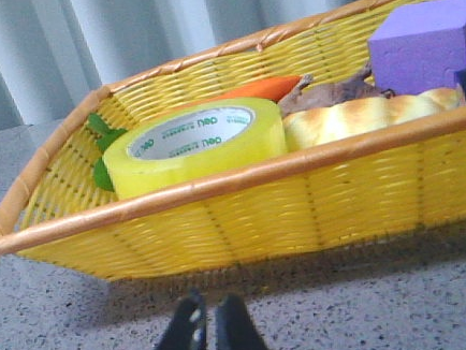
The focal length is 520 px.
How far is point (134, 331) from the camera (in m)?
0.26
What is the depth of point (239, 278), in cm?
27.2
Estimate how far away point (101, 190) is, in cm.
35.9
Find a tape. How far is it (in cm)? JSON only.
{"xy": [214, 132], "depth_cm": 35.5}
